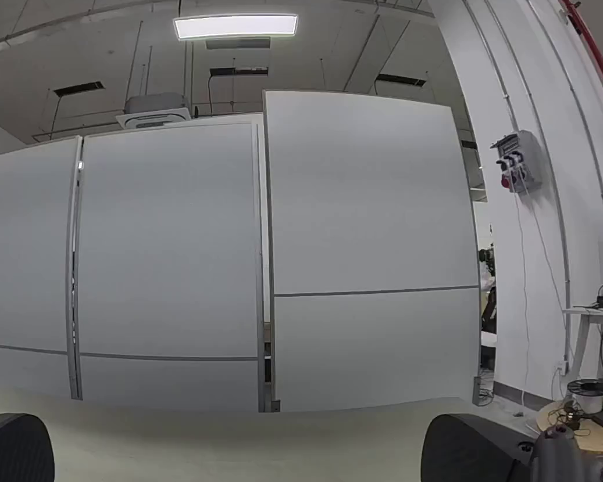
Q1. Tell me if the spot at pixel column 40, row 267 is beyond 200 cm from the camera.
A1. no

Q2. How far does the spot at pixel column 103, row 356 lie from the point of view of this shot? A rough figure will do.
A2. Approximately 139 cm.

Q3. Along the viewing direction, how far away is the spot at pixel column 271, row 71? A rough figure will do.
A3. I'd say 662 cm.

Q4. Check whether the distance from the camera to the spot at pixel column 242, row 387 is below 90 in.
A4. yes

